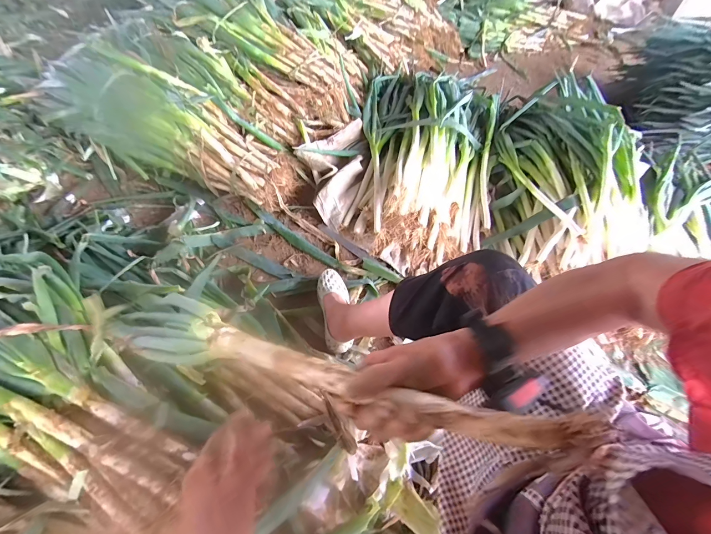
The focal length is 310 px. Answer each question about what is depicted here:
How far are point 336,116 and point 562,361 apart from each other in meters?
1.184

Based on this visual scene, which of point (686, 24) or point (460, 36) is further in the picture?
point (460, 36)

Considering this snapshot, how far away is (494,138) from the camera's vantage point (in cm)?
118.2

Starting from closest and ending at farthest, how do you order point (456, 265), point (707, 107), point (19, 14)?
point (456, 265), point (707, 107), point (19, 14)

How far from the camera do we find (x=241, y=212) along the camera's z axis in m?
1.096

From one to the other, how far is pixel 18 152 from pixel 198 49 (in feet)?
2.363

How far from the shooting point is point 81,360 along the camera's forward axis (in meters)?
0.626

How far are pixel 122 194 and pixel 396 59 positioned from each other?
4.420 ft

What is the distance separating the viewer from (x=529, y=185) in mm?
1010

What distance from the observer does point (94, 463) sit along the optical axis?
549mm

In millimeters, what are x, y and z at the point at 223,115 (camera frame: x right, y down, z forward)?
(-474, -544, 1114)

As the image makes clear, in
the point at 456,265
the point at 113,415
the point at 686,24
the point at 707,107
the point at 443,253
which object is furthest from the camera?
the point at 686,24

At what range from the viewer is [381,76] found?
1492 millimetres

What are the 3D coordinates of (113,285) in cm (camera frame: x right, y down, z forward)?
(-60.9, 4.5, 78.2)

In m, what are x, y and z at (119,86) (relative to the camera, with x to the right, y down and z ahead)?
(-0.762, -0.581, 1.003)

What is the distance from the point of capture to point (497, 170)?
115.5 cm

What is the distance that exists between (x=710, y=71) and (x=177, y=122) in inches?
71.40

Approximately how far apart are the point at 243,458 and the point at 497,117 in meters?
1.385

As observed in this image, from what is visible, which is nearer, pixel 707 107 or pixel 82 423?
pixel 82 423

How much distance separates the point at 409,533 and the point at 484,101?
1.451 metres

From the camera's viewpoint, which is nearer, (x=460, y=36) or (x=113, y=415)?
(x=113, y=415)

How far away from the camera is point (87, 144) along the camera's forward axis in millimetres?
1123

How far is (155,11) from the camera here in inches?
50.71
